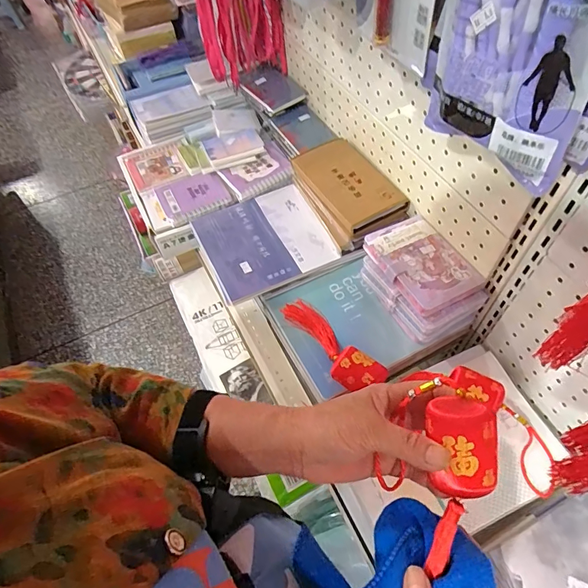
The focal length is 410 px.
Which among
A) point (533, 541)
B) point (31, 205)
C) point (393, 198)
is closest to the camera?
point (533, 541)

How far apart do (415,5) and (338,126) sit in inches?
13.98

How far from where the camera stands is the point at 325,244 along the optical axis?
0.642 m

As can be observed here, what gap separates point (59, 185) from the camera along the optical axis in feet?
6.409

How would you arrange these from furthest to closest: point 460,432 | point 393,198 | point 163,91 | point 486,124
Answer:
point 163,91 → point 393,198 → point 486,124 → point 460,432

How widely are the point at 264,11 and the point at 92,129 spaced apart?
1702 millimetres

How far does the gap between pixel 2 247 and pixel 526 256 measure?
186.8cm

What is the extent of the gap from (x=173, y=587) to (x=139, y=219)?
878 mm

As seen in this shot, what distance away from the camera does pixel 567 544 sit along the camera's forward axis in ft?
1.403

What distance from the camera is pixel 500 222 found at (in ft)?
1.535

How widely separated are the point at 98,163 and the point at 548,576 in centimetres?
219.6

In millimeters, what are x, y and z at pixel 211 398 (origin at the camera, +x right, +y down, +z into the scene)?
(-72, 92, 360)

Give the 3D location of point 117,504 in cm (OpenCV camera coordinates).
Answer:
(-9.7, 11.7, 22.8)

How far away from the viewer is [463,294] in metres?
0.520

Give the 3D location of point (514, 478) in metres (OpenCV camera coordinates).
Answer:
(0.267, 0.223, 0.473)

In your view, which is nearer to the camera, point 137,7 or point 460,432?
point 460,432

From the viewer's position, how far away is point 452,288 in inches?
20.20

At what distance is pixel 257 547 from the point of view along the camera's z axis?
32.6 centimetres

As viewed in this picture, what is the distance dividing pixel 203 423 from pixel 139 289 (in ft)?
4.607

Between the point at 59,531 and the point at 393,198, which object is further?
the point at 393,198

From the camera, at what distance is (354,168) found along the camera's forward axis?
637mm

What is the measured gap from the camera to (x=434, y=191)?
552 millimetres

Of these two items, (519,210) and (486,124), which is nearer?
(486,124)
